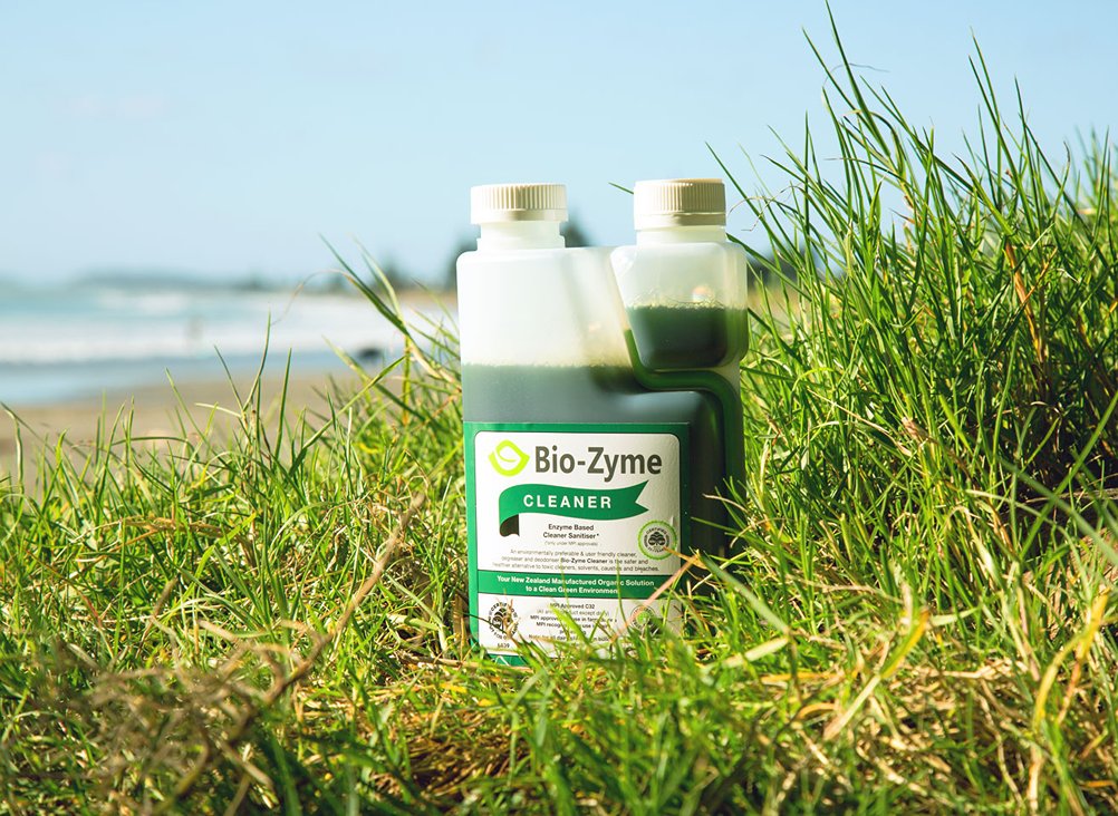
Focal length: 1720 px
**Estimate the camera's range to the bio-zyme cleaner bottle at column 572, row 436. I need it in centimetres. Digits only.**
72.8

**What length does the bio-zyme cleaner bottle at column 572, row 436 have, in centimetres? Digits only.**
19.6

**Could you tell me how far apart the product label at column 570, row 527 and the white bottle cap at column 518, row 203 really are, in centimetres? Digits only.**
14.0

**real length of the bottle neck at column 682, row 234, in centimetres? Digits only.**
3.8

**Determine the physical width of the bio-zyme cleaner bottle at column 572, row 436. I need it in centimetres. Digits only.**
11.1

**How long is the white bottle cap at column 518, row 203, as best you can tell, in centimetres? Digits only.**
4.1

